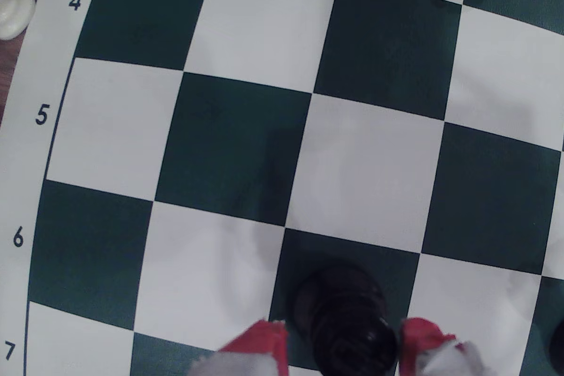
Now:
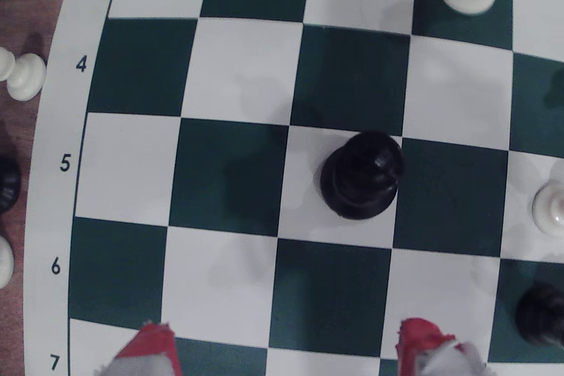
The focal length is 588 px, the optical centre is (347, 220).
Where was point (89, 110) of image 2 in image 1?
[78, 55]
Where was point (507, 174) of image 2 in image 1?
[558, 178]
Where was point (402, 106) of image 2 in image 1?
[447, 86]
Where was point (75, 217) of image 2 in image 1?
[46, 181]
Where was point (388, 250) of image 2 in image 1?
[416, 255]
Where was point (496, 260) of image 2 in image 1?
[537, 278]
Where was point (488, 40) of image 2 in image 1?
[546, 23]
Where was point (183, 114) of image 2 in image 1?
[187, 68]
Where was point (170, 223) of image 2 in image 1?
[157, 198]
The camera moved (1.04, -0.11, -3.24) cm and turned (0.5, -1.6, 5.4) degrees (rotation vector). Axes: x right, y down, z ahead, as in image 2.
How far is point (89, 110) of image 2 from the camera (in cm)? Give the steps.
Same point in image 1: (78, 55)
Lens distortion: too large to triangulate
Estimated depth ≈ 18.5 cm
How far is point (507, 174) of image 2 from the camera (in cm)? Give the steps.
Same point in image 1: (558, 178)
Lens distortion: too large to triangulate
Estimated depth ≈ 19.2 cm
